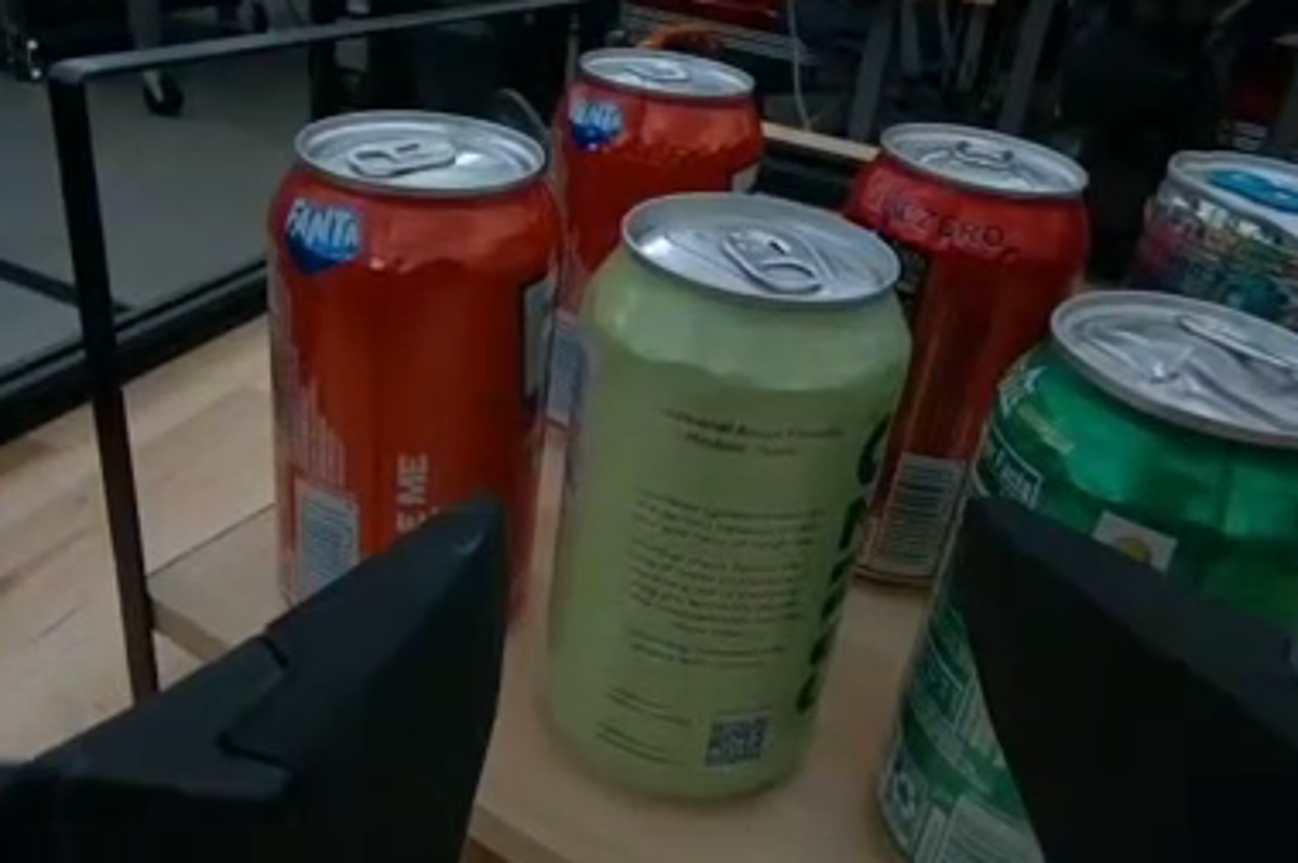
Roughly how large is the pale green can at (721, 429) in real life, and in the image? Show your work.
Physical span ≈ 13.1 cm
Edge pixels: (632, 785), (779, 200)
Span in the image = √((779 - 632)² + (785 - 200)²) = 603 px
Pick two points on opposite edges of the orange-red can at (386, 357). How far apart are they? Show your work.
Physical span ≈ 5.9 cm
Edge pixels: (275, 357), (546, 357)
Span in the image = 546 - 275 = 271 px
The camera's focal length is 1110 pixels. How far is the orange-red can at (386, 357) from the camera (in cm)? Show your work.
Depth = focal length × physical span / span in the image = 1110 × 5.9 / 271 = 24.2 cm
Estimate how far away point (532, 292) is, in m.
0.245
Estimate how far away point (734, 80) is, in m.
0.349
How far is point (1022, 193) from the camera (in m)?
0.276
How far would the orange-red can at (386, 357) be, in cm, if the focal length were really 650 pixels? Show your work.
Depth = focal length × physical span / span in the image = 650 × 5.9 / 271 = 14.2 cm
